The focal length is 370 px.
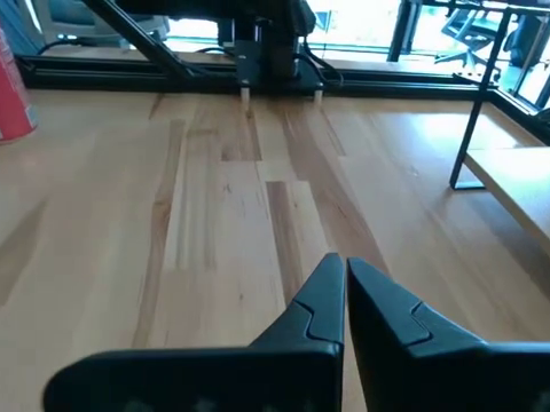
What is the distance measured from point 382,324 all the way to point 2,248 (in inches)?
12.77

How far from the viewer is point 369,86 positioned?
57.3 centimetres

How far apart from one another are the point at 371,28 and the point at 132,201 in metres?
3.394

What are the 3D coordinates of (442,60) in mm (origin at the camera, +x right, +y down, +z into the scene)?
(1578, -1377, 3324)

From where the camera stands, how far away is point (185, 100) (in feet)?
1.747

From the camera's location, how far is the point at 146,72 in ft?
1.851

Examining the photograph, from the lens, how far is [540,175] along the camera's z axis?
33.5 centimetres

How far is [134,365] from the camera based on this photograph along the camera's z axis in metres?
0.035

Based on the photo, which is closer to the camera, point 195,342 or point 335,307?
point 335,307

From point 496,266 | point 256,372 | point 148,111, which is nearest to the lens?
point 256,372

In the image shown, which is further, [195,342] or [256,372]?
[195,342]

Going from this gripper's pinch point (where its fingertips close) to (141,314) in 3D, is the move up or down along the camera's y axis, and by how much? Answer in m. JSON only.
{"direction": "down", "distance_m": 0.054}

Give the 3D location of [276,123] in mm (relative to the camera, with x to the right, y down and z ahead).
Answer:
(4, -109, 492)

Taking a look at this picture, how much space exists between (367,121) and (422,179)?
0.144 meters

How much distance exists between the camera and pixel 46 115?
1.555 feet

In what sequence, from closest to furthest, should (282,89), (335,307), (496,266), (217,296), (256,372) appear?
(256,372), (335,307), (217,296), (496,266), (282,89)

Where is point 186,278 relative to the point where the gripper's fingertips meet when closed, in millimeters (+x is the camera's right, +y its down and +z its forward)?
(-88, 35, 177)

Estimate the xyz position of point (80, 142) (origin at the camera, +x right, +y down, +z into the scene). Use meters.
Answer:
(-0.209, -0.069, 0.429)

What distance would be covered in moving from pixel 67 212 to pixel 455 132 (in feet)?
1.567

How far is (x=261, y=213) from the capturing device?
1.138ft

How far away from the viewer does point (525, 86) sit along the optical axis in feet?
10.255

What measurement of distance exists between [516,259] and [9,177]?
18.51 inches

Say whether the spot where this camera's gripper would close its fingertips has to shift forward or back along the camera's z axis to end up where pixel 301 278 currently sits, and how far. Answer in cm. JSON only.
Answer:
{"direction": "forward", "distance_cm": 18.0}

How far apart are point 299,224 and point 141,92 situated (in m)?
0.344

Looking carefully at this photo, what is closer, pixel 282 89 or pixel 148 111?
pixel 148 111

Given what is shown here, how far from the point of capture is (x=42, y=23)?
6.012 feet

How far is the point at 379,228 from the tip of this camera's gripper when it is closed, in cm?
24.1
